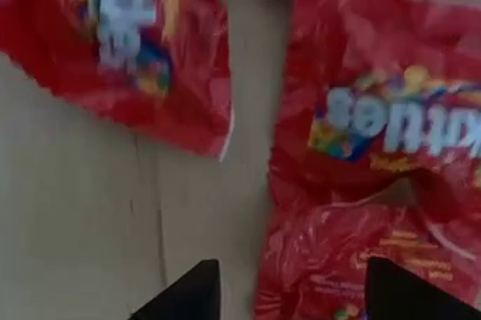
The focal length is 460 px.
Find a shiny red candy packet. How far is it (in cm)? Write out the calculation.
Pixel: (110, 23)
Endpoints: (0, 50), (227, 50)
Size in the image = 227 - 0 = 227 px
Actual size ≈ 5.6 cm
Depth = focal length * actual size / size in the image = 460 * 5.6 / 227 = 11.3 cm
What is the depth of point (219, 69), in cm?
12.3
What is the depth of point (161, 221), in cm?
14.2
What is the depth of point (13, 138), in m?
0.129
